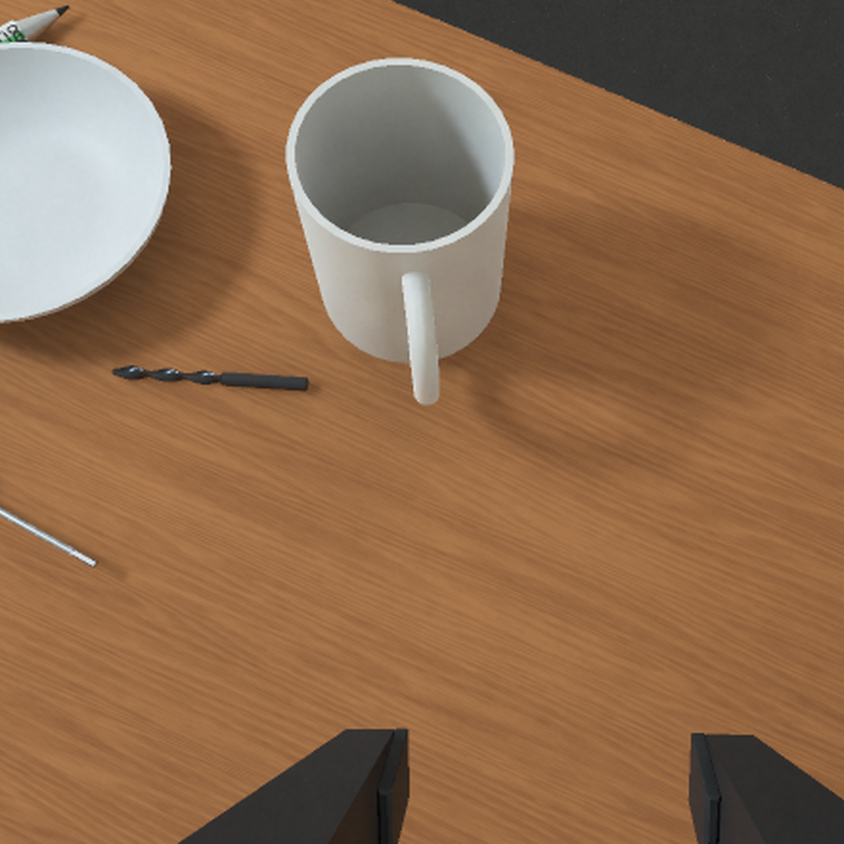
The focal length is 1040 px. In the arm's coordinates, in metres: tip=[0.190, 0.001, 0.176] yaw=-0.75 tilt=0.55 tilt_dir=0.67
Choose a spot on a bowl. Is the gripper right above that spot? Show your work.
Bowl: pixel (39, 178)
Where the gripper would land: (488, 764)
Offset right in the image ≈ -0.209 m
Offset up in the image ≈ 0.247 m
Image right, in the arm's axes = (cos(yaw), sin(yaw)) = (cos(-0.75), sin(-0.75)) = (0.732, -0.682)
Image up, in the arm's axes = (-sin(yaw), cos(yaw)) = (0.682, 0.732)
Move = offset right × image right + offset up × image up = -0.209 × (0.732, -0.682) + 0.247 × (0.682, 0.732) = (0.015, 0.323) m
New position = tip + move = (0.190, 0.001) + (0.015, 0.323) = (0.205, 0.324) m
Length of the move = √(0.015² + 0.323²) = 0.323 m
Lined up (within 0.02 m)? 0.323 ≥ 0.02, so no
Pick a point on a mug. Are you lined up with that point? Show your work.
Mug: pixel (404, 188)
Where the gripper would land: (488, 764)
Offset right in the image ≈ -0.045 m
Offset up in the image ≈ 0.244 m
Image right, in the arm's axes = (cos(yaw), sin(yaw)) = (cos(-0.75), sin(-0.75)) = (0.732, -0.682)
Image up, in the arm's axes = (-sin(yaw), cos(yaw)) = (0.682, 0.732)
Move = offset right × image right + offset up × image up = -0.045 × (0.732, -0.682) + 0.244 × (0.682, 0.732) = (0.133, 0.209) m
New position = tip + move = (0.190, 0.001) + (0.133, 0.209) = (0.323, 0.210) m
Length of the move = √(0.133² + 0.209²) = 0.248 m
Lined up (within 0.02 m)? 0.248 ≥ 0.02, so no
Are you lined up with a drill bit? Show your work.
Drill bit: pixel (215, 377)
Where the gripper would land: (488, 764)
Offset right in the image ≈ -0.121 m
Offset up in the image ≈ 0.154 m
Image right, in the arm's axes = (cos(yaw), sin(yaw)) = (cos(-0.75), sin(-0.75)) = (0.732, -0.682)
Image up, in the arm's axes = (-sin(yaw), cos(yaw)) = (0.682, 0.732)
Move = offset right × image right + offset up × image up = -0.121 × (0.732, -0.682) + 0.154 × (0.682, 0.732) = (0.016, 0.195) m
New position = tip + move = (0.190, 0.001) + (0.016, 0.195) = (0.206, 0.196) m
Length of the move = √(0.016² + 0.195²) = 0.196 m
Lined up (within 0.02 m)? 0.196 ≥ 0.02, so no
